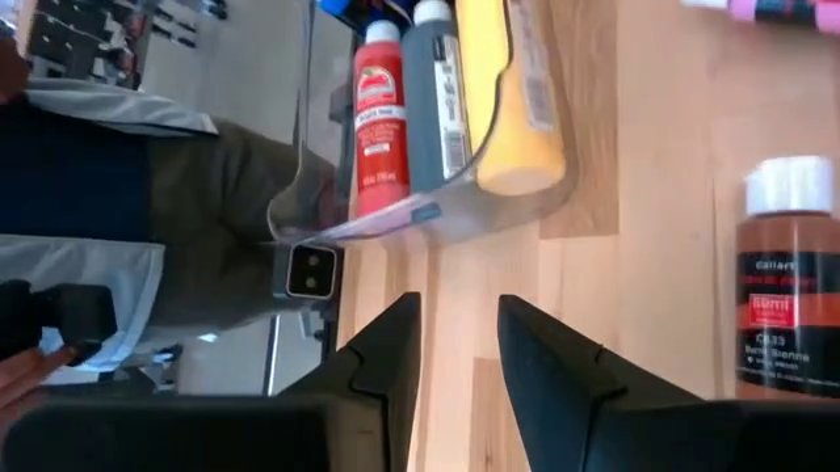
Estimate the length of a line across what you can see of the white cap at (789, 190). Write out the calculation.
True size ≈ 2.1 cm
Edge pixels: (788, 158), (790, 210)
Apparent size = sqrt((790 - 788)^2 + (210 - 158)^2) = 52 px
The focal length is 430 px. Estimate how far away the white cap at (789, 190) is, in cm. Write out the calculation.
Distance from the camera = focal length * true size / apparent size = 430 * 2.1 / 52 = 17.4 cm
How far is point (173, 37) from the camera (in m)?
2.95
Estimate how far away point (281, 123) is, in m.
2.27
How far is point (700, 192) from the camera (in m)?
0.20
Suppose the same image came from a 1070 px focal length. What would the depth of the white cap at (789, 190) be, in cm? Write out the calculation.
Distance from the camera = focal length * true size / apparent size = 1070 * 2.1 / 52 = 43.2 cm
